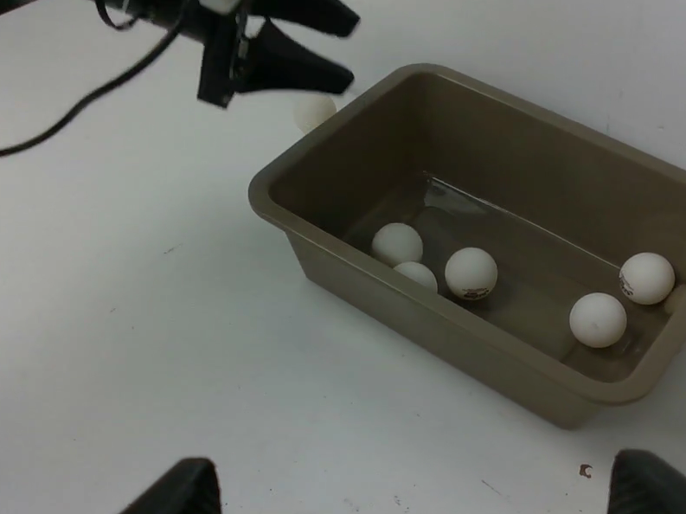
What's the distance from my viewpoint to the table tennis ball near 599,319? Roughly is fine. 22in.
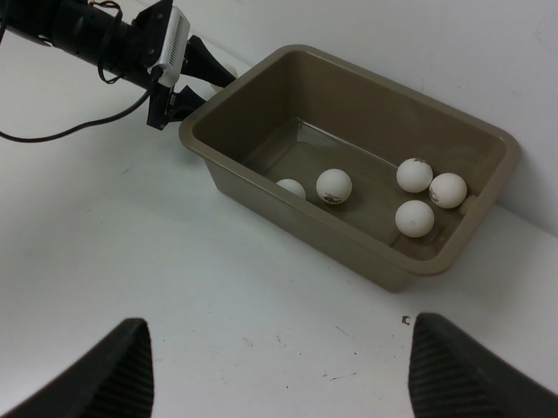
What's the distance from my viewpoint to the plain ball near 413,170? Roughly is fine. 23in.
